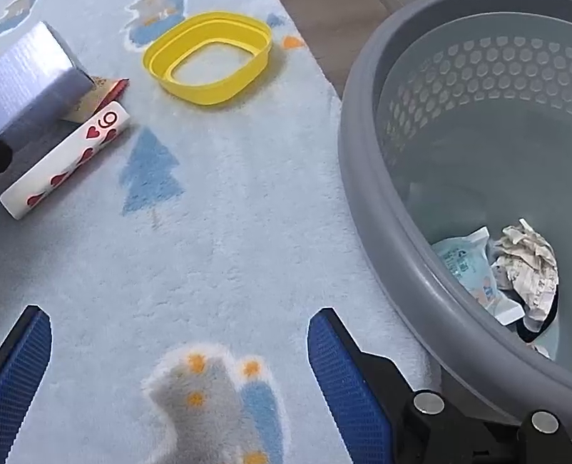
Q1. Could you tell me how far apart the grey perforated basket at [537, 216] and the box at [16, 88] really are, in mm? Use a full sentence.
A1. The distance separating the grey perforated basket at [537, 216] and the box at [16, 88] is roughly 422 millimeters.

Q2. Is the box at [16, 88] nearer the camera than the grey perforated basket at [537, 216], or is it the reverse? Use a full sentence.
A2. Weighing the box at [16, 88] against the grey perforated basket at [537, 216] for camera distance, the nearer is the box.

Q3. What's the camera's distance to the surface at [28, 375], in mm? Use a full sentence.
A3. The surface at [28, 375] appears at a camera distance of 86 millimeters.

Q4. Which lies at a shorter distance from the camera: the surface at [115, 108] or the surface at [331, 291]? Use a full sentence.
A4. Between the surface at [115, 108] and the surface at [331, 291], the one that comes first in depth is the surface at [331, 291].

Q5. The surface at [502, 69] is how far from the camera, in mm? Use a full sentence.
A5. The camera is separated from the surface at [502, 69] by 275 millimeters.

